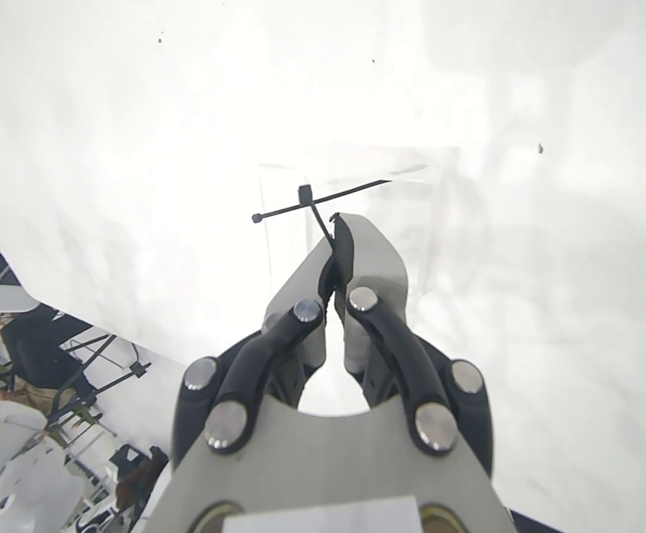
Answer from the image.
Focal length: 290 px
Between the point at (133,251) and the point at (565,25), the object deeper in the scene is the point at (133,251).
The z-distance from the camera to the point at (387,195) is 16 centimeters.
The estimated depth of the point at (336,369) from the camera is 26 centimeters.
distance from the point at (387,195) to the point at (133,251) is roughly 31 centimeters
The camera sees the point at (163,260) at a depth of 31 centimeters.
